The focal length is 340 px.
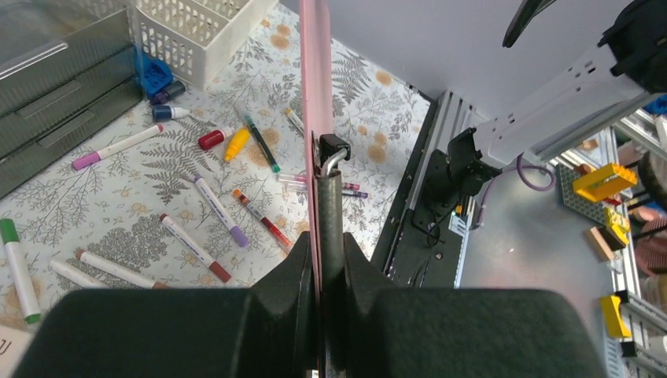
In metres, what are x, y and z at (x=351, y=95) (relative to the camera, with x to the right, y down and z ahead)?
(0.035, -0.199, 0.696)

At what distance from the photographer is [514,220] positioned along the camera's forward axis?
0.705 m

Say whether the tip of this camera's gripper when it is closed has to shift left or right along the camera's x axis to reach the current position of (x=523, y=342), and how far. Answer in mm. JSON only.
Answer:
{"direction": "right", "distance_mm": 19}

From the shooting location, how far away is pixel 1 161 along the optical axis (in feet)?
1.170

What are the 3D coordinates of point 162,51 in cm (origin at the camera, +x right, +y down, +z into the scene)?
(-26.8, -21.9, 52.0)

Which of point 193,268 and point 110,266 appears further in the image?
point 193,268

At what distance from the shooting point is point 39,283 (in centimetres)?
36.9

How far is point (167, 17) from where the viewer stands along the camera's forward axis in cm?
60.2

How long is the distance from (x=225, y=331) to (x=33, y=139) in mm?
480

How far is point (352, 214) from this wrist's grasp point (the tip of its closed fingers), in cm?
41.7

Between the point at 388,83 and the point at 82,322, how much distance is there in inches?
30.91

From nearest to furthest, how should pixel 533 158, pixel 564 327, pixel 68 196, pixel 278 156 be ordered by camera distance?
pixel 564 327 < pixel 68 196 < pixel 278 156 < pixel 533 158

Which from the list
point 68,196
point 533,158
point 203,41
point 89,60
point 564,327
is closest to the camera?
point 564,327

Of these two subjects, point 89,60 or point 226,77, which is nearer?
point 89,60

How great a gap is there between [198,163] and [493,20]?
0.643m

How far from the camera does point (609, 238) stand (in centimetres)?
77.0

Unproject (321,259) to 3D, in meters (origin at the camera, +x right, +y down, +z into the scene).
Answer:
(-0.004, 0.020, 0.103)

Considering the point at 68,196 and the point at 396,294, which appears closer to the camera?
the point at 396,294

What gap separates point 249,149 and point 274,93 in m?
0.137

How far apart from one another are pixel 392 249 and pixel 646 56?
39.1 cm

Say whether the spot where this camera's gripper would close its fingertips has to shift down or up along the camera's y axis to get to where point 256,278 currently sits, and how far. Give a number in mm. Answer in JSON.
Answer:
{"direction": "down", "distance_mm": 98}

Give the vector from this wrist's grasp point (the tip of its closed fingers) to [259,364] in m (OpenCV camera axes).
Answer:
(-0.007, 0.002, -0.108)

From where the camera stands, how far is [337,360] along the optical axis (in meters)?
0.101

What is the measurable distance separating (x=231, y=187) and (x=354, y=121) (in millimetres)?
281

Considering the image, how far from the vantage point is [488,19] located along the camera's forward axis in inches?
27.33

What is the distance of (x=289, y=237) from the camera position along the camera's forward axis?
0.504 metres

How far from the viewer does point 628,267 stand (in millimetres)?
773
